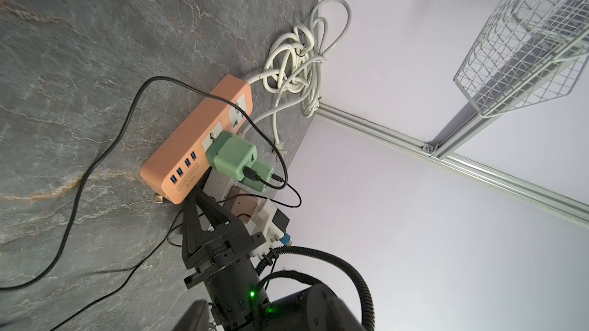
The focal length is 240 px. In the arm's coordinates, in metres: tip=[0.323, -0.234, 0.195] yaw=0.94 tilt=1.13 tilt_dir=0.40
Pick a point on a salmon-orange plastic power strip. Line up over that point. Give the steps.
Salmon-orange plastic power strip: pixel (185, 139)
Where the gripper would land: (8, 143)
Gap right in the picture: about 0.103 m
Gap up in the picture: about -0.080 m
Picture right, in the arm's axes = (cos(yaw), sin(yaw)) = (cos(0.94), sin(0.94)) = (0.590, 0.808)
Picture up, in the arm's axes = (-sin(yaw), cos(yaw)) = (-0.808, 0.590)
Move = gap right * picture right + gap up * picture up = 0.103 * (0.590, 0.808) + (-0.080) * (-0.808, 0.590) = (0.125, 0.036) m
Goal = tip + move = (0.323, -0.234) + (0.125, 0.036) = (0.448, -0.198) m
Distance to move = sqrt(0.125^2 + 0.036^2) = 0.130 m
Lined up to begin with (within 0.02 m)? 0.130 >= 0.02, so no
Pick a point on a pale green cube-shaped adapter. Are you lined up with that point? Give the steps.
Pale green cube-shaped adapter: pixel (231, 156)
Where the gripper would land: (8, 143)
Gap right in the picture: about 0.122 m
Gap up in the picture: about -0.101 m
Picture right, in the arm's axes = (cos(yaw), sin(yaw)) = (cos(0.94), sin(0.94)) = (0.590, 0.808)
Picture up, in the arm's axes = (-sin(yaw), cos(yaw)) = (-0.808, 0.590)
Move = gap right * picture right + gap up * picture up = 0.122 * (0.590, 0.808) + (-0.101) * (-0.808, 0.590) = (0.154, 0.039) m
Goal = tip + move = (0.323, -0.234) + (0.154, 0.039) = (0.477, -0.195) m
Distance to move = sqrt(0.154^2 + 0.039^2) = 0.159 m
Lined up (within 0.02 m)? 0.159 >= 0.02, so no
